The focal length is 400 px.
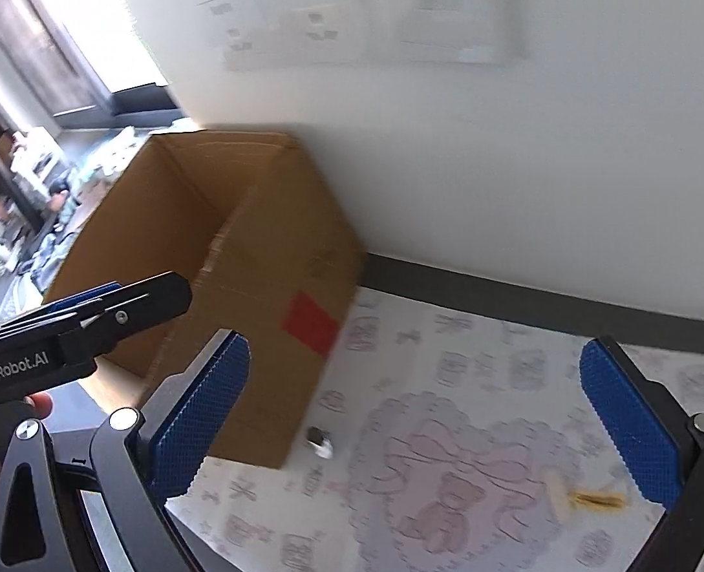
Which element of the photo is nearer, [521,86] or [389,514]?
[521,86]

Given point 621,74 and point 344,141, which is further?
point 344,141

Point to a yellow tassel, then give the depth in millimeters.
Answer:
(586, 500), 282 millimeters

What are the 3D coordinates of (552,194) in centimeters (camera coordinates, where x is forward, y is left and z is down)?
(28.4, -16.0, -7.2)

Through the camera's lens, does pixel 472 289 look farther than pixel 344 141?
Yes

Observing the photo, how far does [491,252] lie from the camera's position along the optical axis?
394 mm

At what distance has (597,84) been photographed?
0.183m

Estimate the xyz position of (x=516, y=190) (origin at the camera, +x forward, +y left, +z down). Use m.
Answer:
(0.301, -0.135, -0.077)

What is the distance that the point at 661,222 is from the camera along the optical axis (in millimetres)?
244

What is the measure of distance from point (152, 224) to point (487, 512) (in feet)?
1.725

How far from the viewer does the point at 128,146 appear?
2.738 ft

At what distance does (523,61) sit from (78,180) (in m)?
1.178

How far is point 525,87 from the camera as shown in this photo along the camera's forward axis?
0.211 meters

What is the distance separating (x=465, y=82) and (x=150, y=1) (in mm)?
305

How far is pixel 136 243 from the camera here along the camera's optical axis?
484 millimetres

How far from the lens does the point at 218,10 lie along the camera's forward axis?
25.3 cm

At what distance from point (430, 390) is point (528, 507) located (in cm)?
15.9

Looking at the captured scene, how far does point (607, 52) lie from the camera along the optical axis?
6.29 inches
